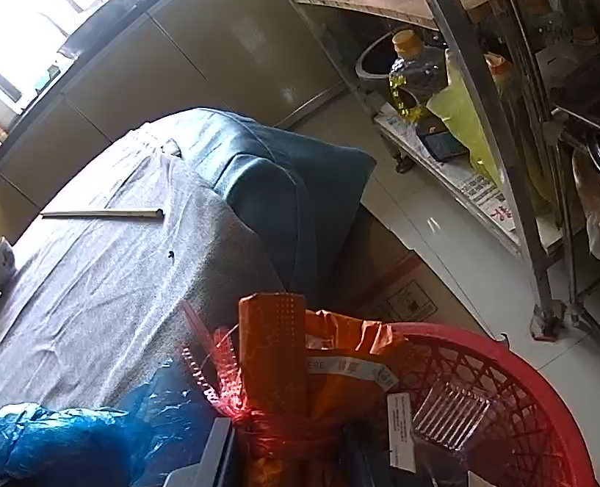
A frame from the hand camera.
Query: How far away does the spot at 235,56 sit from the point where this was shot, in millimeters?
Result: Roughly 1533 mm
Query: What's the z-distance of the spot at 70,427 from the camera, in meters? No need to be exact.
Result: Roughly 0.15 m
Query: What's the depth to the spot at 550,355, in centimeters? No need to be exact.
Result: Roughly 69 cm
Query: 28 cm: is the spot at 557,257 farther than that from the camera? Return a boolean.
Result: True
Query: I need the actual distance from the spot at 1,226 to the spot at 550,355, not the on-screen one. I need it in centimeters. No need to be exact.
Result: Roughly 169 cm
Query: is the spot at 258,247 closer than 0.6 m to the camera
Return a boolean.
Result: True
